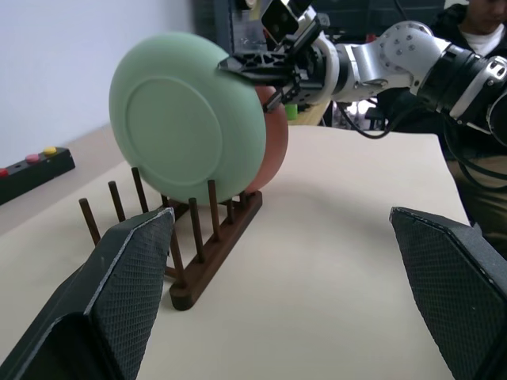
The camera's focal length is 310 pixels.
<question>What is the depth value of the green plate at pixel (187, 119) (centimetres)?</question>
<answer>29.6 centimetres.</answer>
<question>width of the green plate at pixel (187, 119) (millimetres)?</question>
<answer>172 millimetres.</answer>
